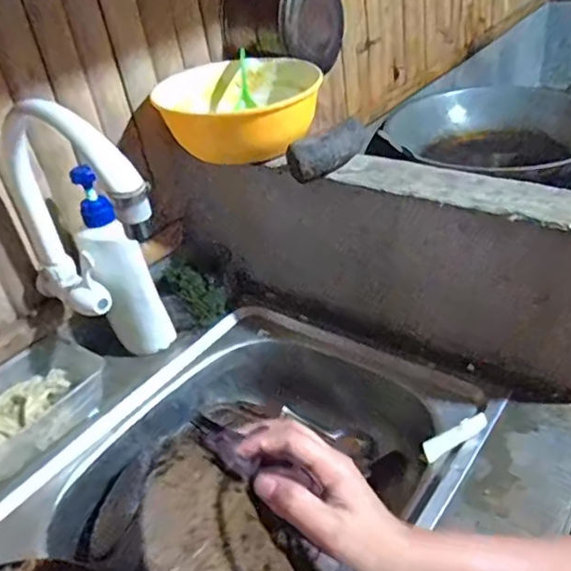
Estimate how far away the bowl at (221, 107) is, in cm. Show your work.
Edge pixels: (149, 99), (319, 94)
Actual span ≈ 21.8 cm
Span in pixels = √((319 − 149)² + (99 − 94)²) = 170 px
Focal length ≈ 600 px
Distance = focal length × actual span / span in pixels = 600 × 21.8 / 170 = 76.9 cm
